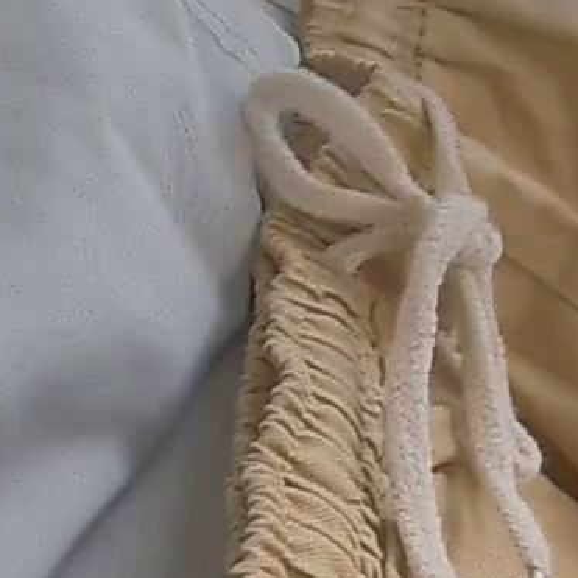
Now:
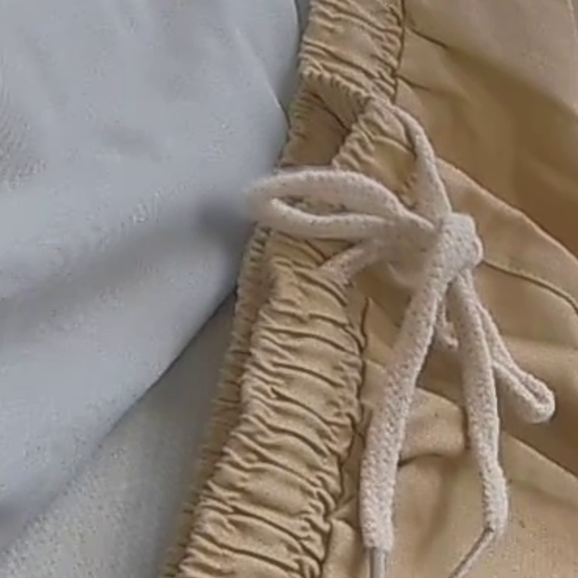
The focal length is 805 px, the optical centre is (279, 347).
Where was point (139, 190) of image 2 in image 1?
out of view
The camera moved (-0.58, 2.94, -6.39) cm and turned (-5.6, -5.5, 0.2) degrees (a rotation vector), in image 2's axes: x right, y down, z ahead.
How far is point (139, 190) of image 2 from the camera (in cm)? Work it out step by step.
In image 1: out of view, so can't triangulate
Depth by eye ≈ 16.6 cm
